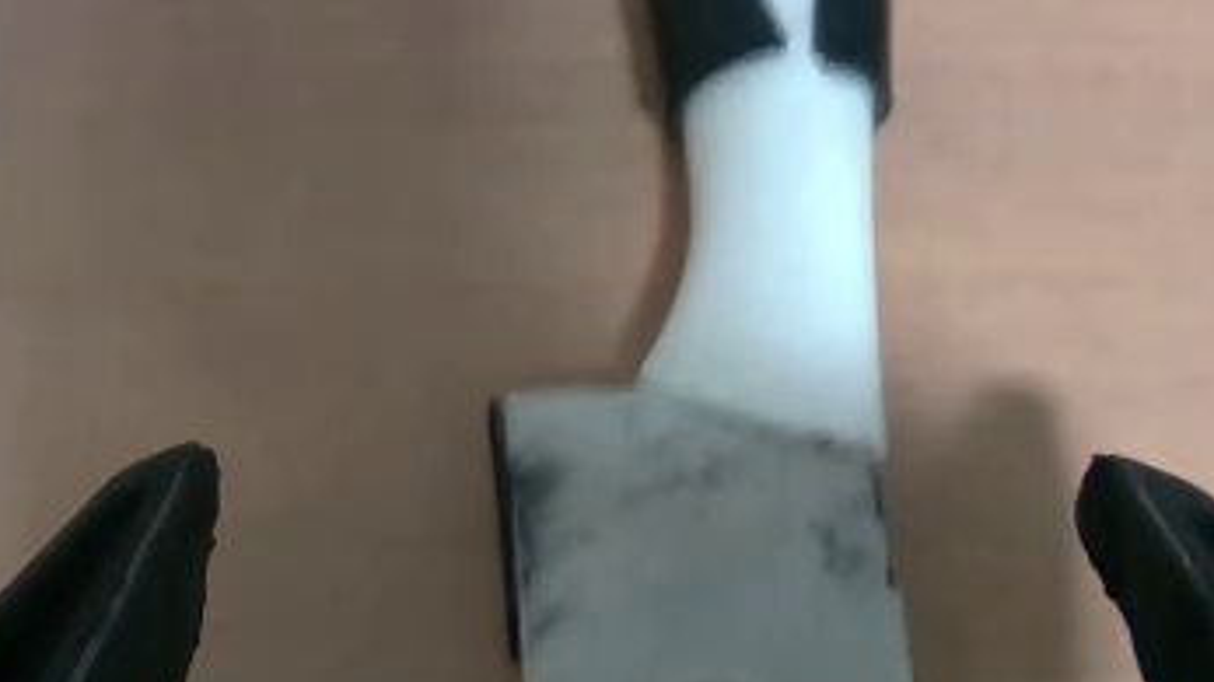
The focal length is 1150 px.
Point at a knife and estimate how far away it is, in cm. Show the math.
Position in the image: (704, 606)
Endpoints: (501, 517), (879, 496)
Size in pixels = sqrt((879 - 501)^2 + (517 - 496)^2) = 379 px
Physical size: about 4.4 cm
Distance = focal length * physical size / size in pixels = 1150 * 4.4 / 379 = 13.4 cm
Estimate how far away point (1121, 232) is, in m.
0.160
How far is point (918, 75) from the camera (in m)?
0.166
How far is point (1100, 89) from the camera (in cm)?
16.7
